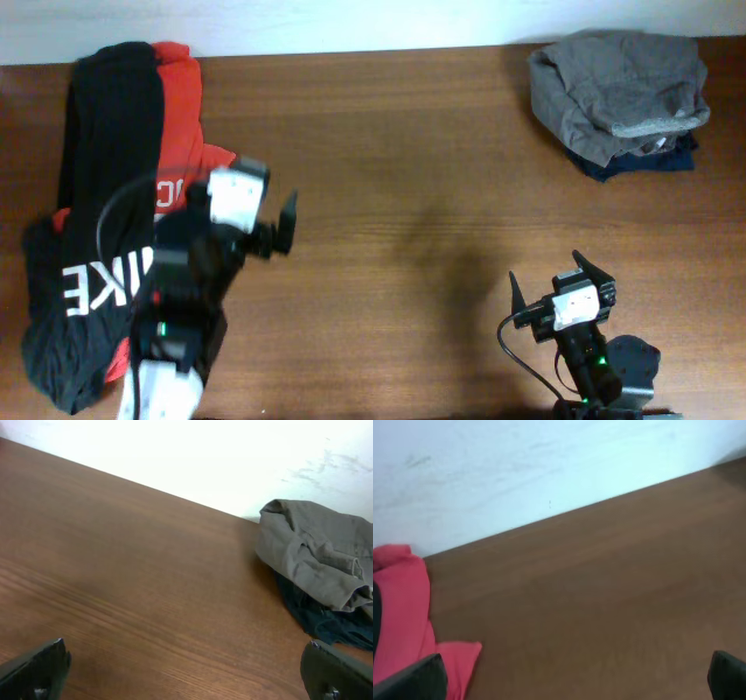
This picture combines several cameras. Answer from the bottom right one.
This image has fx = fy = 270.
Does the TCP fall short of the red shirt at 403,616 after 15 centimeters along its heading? Yes
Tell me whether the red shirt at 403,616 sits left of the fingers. Yes
